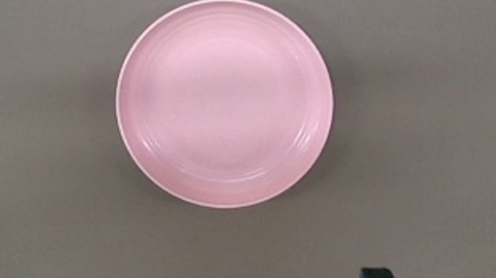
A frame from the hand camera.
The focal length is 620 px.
The estimated width of the pink plate at column 224, row 94 is 197mm.
The distance between the lens and the pink plate at column 224, row 94 is 585mm.
